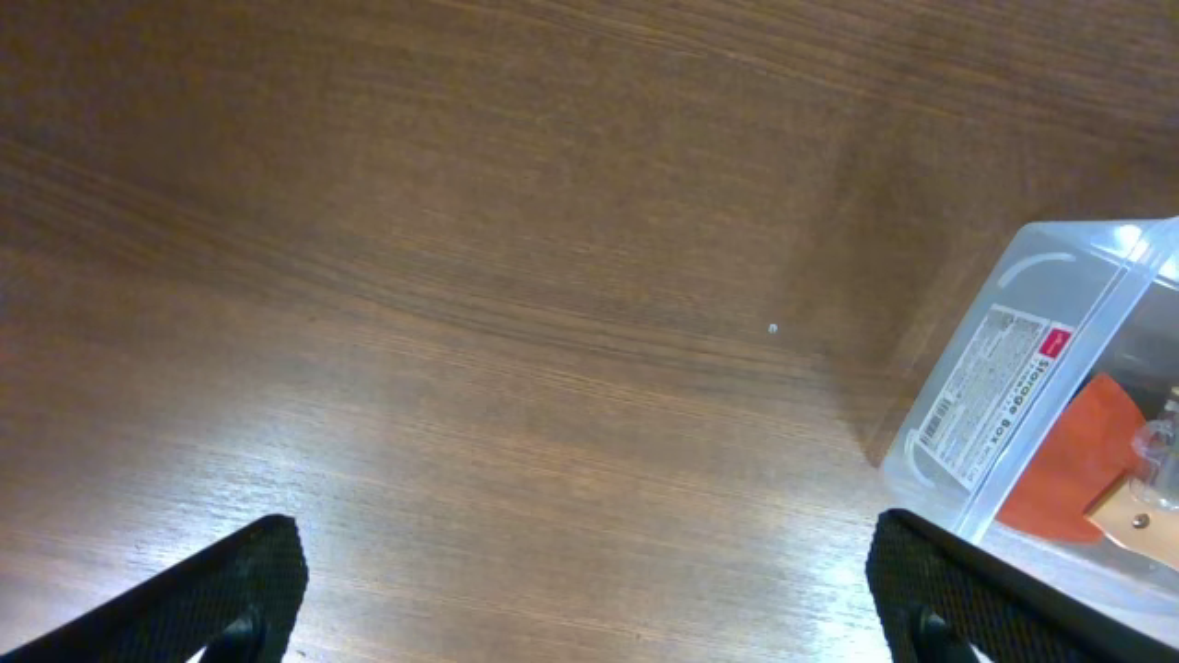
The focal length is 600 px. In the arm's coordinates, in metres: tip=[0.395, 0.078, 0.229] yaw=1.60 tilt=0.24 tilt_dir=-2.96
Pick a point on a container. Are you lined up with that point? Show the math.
Container: at (1071, 319)
Spot straight below the gripper: (607, 300)
Gap right in the picture ≈ 0.191 m
Gap up in the picture ≈ 0.008 m, ignoring height (the point only appears below the landing spot because of the viewpoint)
Picture right, in the arm's axes = (cos(yaw), sin(yaw)) = (cos(1.60), sin(1.60)) = (-0.029, 1.000)
Picture up, in the arm's axes = (-sin(yaw), cos(yaw)) = (-1.000, -0.029)
Move = gap right × picture right + gap up × picture up = 0.191 × (-0.029, 1.000) + 0.008 × (-1.000, -0.029) = (-0.014, 0.191) m
Target = tip + move = (0.395, 0.078) + (-0.014, 0.191) = (0.381, 0.269) m
Length of the move = √((-0.014)² + 0.191²) = 0.192 m
Lined up (within 0.02 m)? 0.192 ≥ 0.02, so no
